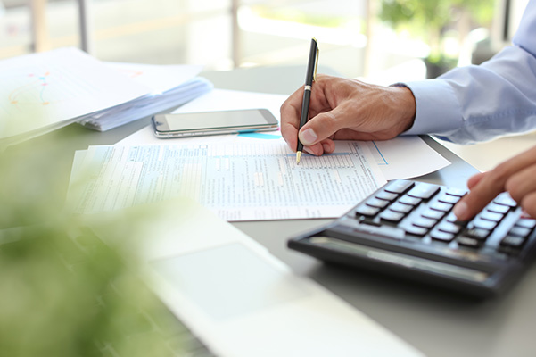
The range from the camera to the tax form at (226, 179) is 0.781 meters.
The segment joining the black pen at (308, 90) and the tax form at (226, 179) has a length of 0.167 meters.
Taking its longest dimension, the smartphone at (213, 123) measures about 0.134 meters.
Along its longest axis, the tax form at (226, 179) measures 0.280 meters.
